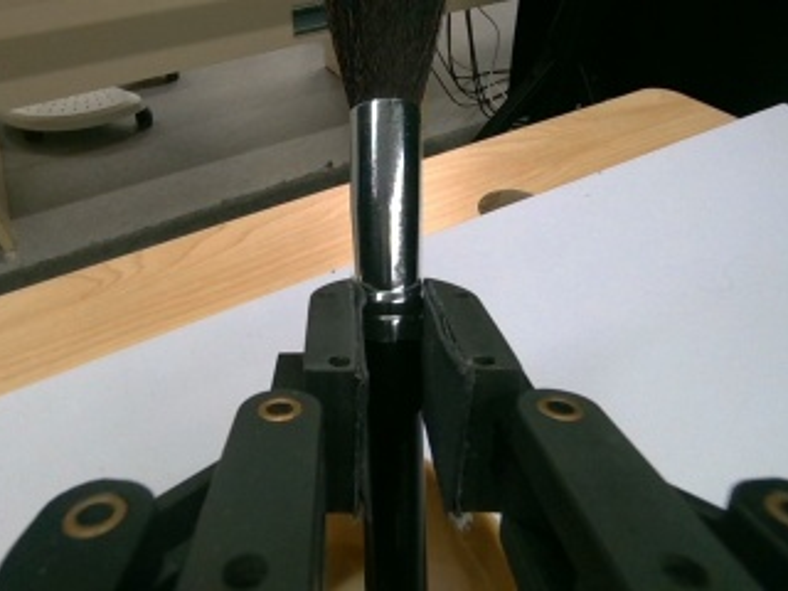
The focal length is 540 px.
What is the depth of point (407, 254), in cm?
8.8
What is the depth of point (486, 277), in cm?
28.5
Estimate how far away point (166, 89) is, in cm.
186.4
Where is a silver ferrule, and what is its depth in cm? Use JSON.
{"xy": [382, 116], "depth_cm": 8.7}
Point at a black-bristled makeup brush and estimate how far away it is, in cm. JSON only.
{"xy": [382, 30], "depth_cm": 8.6}
